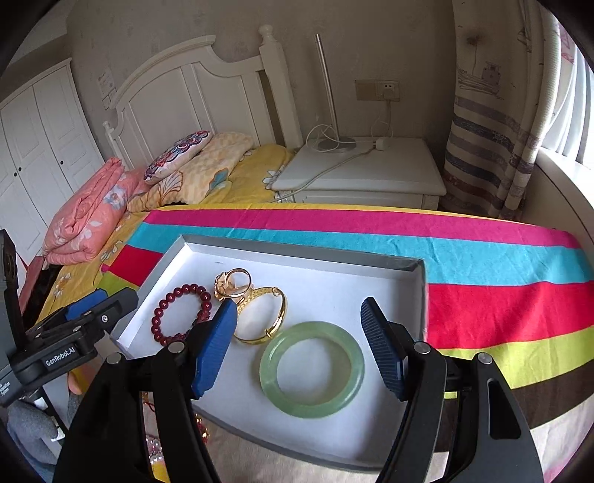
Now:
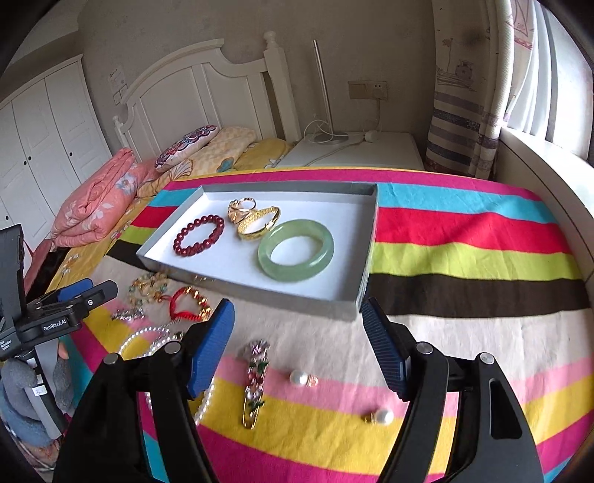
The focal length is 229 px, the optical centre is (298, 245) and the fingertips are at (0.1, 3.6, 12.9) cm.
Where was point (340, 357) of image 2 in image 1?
out of view
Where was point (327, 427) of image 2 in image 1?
out of view
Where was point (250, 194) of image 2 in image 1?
[244, 257]
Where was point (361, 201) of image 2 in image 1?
[396, 276]
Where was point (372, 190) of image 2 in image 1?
[415, 267]
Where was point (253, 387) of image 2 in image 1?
out of view
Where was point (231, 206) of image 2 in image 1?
[219, 284]
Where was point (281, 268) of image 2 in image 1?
[291, 402]
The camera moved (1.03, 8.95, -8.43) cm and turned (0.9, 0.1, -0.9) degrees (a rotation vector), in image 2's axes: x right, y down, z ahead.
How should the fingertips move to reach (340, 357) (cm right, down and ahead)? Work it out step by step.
Match in image 1: out of view, so can't triangulate
Depth ≈ 15.6 cm
Right of the camera ≈ 3.2 cm
Down from the camera ≈ 8.4 cm
Offset = (right, down, depth) − fingertips = (3.2, 8.4, 15.6) − (0.1, 3.6, 12.9) = (3.1, 4.8, 2.7) cm
Between the fingers? no
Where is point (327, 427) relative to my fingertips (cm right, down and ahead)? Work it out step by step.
Match in image 1: out of view, so can't triangulate
Depth ≈ 11.8 cm
Right of the camera ≈ 2.0 cm
Down from the camera ≈ 12.4 cm
Offset = (right, down, depth) − fingertips = (2.0, 12.4, 11.8) − (0.1, 3.6, 12.9) = (1.9, 8.8, -1.1) cm
Between the fingers? no
